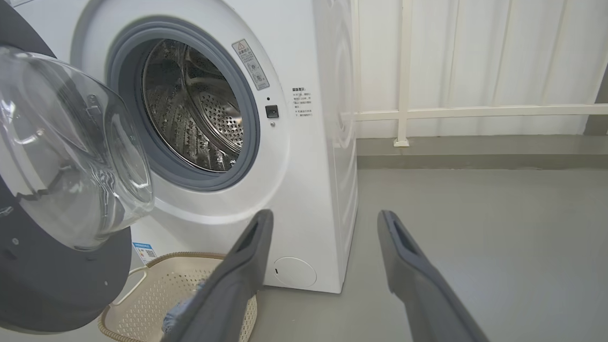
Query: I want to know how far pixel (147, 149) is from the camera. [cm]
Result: 58.2 cm
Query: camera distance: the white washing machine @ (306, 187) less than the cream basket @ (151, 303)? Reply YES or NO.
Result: YES
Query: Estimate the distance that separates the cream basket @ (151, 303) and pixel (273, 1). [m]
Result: 0.658 m
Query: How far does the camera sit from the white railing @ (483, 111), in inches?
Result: 41.4 in
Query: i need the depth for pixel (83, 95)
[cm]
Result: 35.9 cm
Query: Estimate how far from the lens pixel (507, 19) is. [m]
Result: 0.928 m
